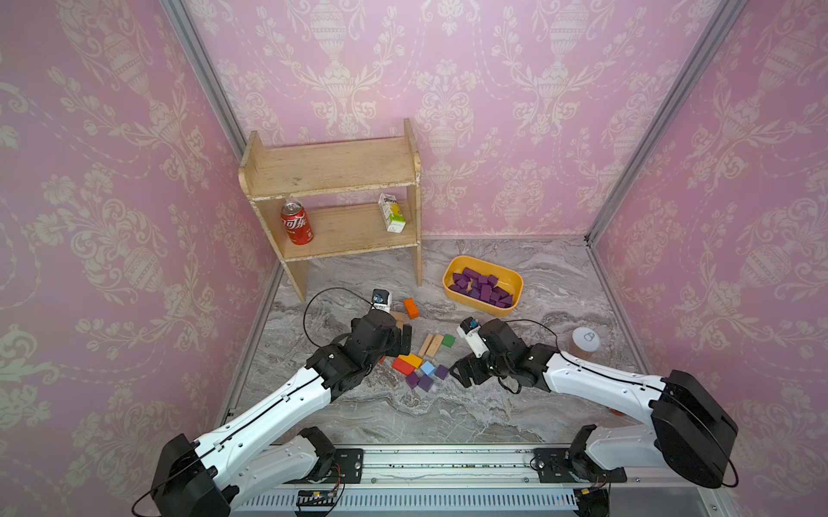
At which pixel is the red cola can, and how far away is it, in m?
(294, 219), 0.839 m
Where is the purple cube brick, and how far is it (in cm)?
(425, 382), 86.2 cm
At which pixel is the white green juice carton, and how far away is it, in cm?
(394, 221), 90.6 cm
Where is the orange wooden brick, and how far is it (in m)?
(413, 313), 0.999 m
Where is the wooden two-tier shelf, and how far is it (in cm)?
(323, 200), 113.3 cm
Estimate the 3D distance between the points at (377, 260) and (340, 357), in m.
0.64
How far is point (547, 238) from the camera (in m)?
1.25
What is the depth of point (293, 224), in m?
0.85
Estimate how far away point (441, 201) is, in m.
1.13
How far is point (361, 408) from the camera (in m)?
0.84
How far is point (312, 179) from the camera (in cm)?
75.9
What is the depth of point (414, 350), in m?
0.94
